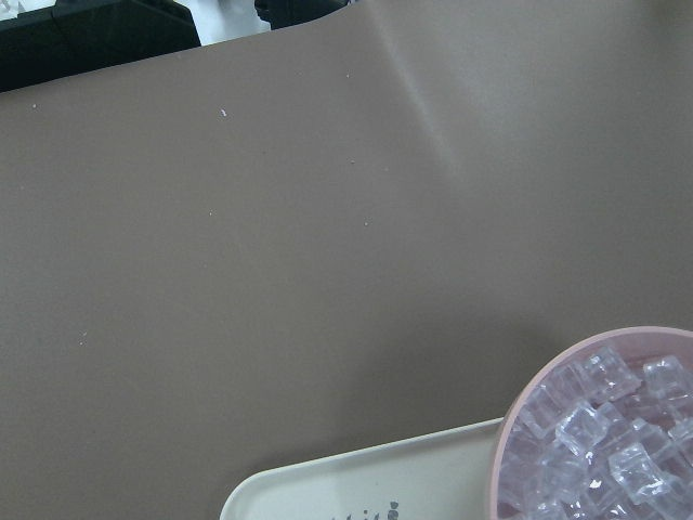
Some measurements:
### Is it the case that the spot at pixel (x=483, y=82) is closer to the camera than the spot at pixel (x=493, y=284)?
no

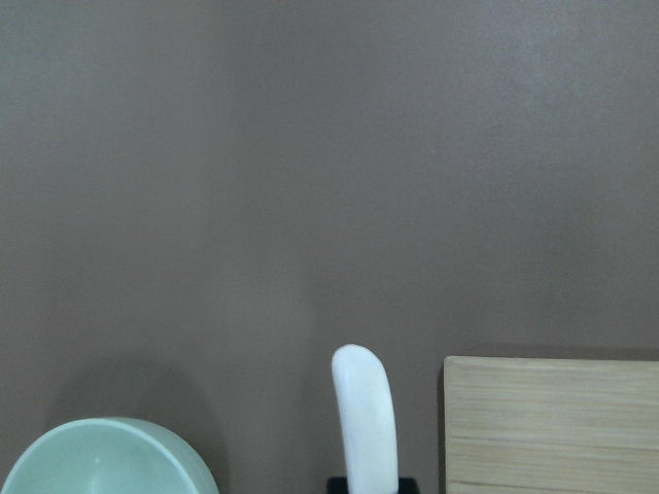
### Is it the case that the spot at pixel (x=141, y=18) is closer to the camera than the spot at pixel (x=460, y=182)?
no

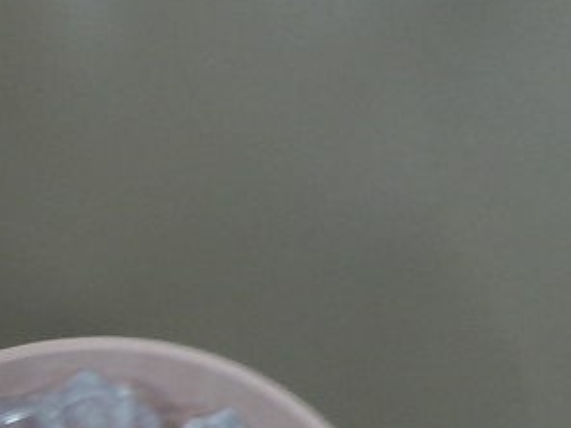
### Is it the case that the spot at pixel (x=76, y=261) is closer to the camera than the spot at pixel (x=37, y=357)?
no

